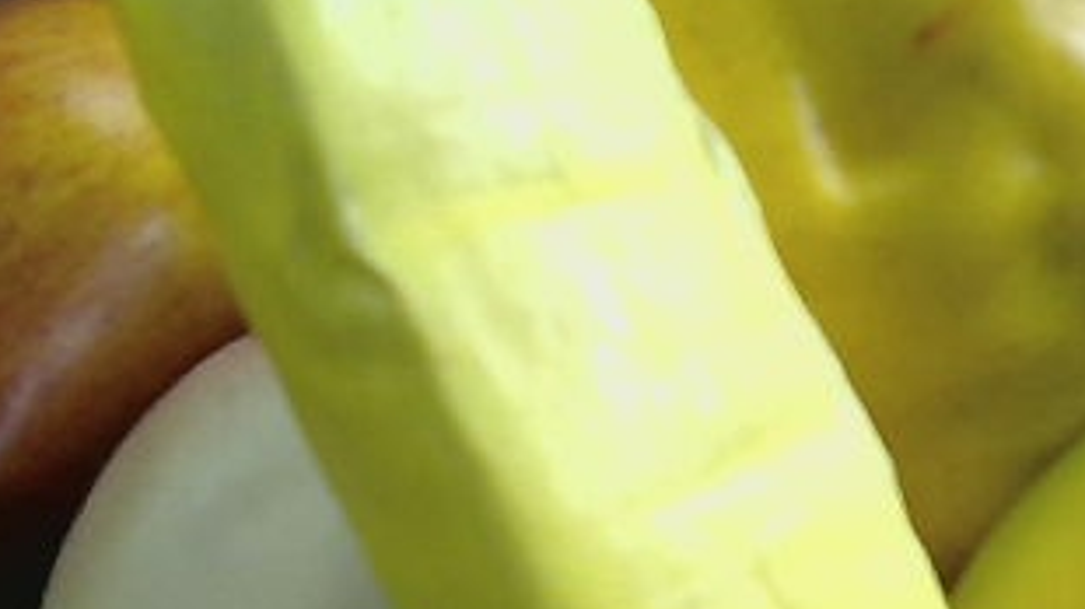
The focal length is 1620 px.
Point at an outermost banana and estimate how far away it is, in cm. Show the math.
Pixel: (596, 442)
Edge pixels: (345, 502), (801, 302)
Size in the image = sqrt((801 - 345)**2 + (502 - 302)**2) = 498 px
True size ~ 3.5 cm
Distance from the camera = focal length * true size / size in the image = 1620 * 3.5 / 498 = 11.4 cm
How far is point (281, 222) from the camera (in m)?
0.107
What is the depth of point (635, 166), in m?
0.113
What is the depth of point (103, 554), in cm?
15.0
